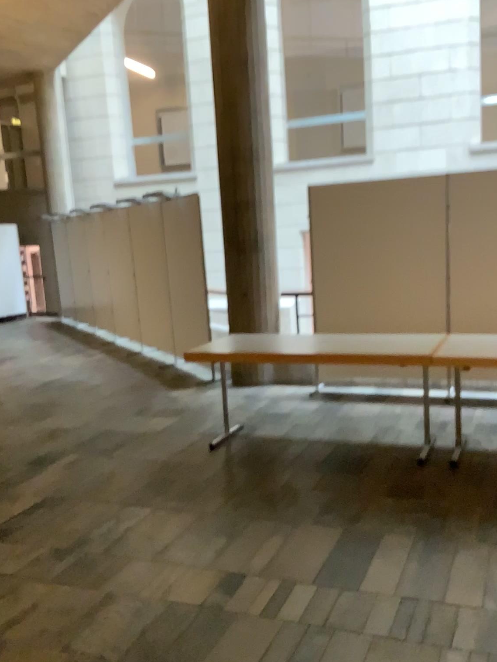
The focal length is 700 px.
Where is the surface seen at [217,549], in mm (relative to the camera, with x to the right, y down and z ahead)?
(-154, 1072, 3416)

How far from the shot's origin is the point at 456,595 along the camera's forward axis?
2.86 m

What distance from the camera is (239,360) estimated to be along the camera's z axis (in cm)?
475

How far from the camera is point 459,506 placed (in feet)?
12.3

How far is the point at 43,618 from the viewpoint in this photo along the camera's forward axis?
9.43 feet

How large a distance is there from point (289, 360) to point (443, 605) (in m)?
2.13

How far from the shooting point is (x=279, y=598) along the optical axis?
292 centimetres

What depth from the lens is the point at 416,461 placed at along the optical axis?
449cm

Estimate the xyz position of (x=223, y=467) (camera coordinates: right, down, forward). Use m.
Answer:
(-0.16, 0.90, 4.60)

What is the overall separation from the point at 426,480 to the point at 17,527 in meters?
2.35

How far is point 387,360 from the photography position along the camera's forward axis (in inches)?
176

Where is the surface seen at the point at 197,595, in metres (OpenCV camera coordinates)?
(-0.22, 1.13, 2.99)

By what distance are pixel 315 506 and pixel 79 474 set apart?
64.9 inches

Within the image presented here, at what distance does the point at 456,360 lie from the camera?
430cm

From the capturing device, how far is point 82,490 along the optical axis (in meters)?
4.30

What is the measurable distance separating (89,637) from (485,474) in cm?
254
